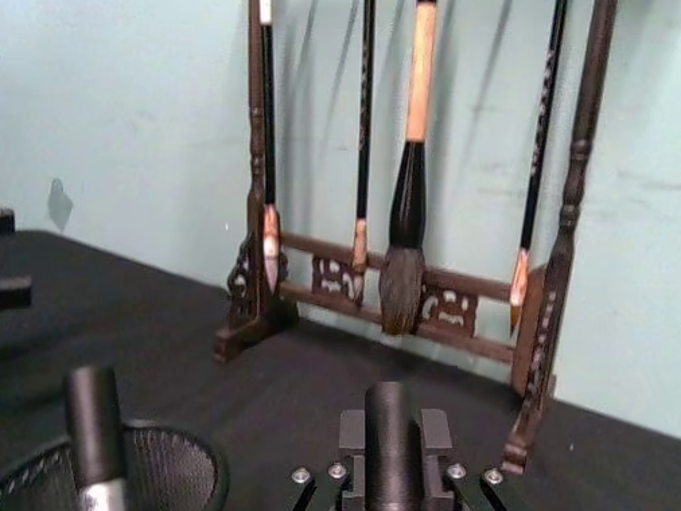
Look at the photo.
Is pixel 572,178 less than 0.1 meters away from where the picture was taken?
No

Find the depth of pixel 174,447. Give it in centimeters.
Pixel 174,447 sits about 22.4 centimeters away.

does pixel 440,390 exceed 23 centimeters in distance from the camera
Yes

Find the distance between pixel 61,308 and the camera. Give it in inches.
It's roughly 21.5 inches from the lens.

